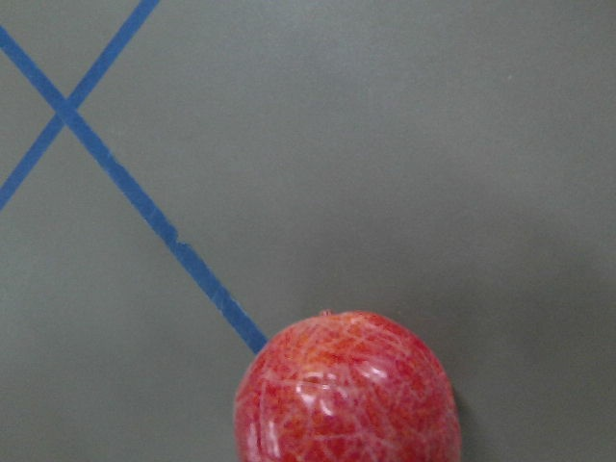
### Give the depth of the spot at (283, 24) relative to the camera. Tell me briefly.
Roughly 8.4 inches.

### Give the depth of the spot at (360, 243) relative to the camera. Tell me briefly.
Roughly 7.8 inches.

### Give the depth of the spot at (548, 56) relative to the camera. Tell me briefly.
Roughly 7.0 inches.

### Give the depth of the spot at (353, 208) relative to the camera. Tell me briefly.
Roughly 7.9 inches.

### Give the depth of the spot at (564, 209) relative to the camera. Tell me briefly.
Roughly 6.9 inches.

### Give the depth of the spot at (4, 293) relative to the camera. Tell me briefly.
Roughly 10.2 inches.

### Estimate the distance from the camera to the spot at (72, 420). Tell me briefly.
Approximately 9.5 inches.

